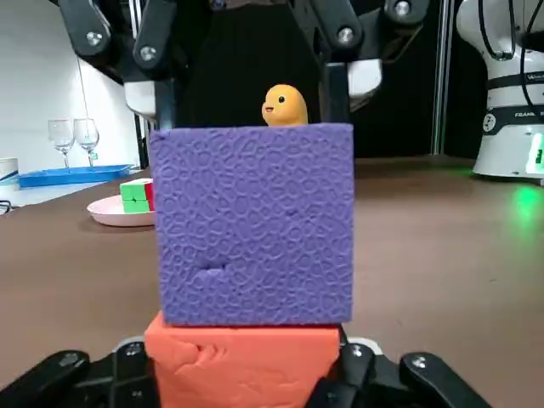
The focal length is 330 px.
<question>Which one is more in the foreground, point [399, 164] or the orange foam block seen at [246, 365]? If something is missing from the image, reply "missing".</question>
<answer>The orange foam block seen at [246, 365].</answer>
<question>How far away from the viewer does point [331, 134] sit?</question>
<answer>9.1 centimeters.</answer>
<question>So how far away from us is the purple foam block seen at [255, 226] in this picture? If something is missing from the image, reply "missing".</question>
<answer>9.4 centimeters.</answer>
